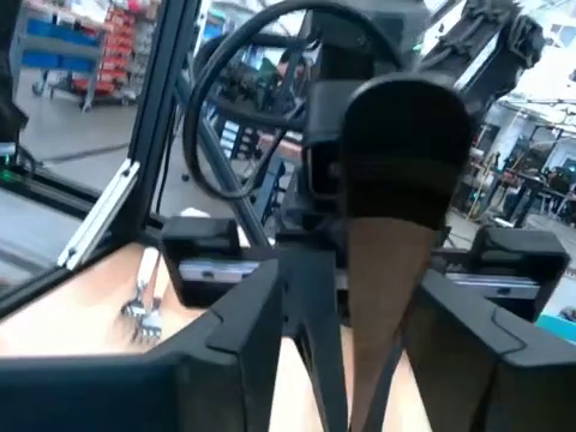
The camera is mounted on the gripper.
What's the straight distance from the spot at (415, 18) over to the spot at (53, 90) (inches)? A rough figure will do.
About 185 inches apart.
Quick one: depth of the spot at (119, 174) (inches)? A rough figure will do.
19 inches.
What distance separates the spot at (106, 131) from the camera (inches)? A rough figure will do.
It's about 141 inches away.
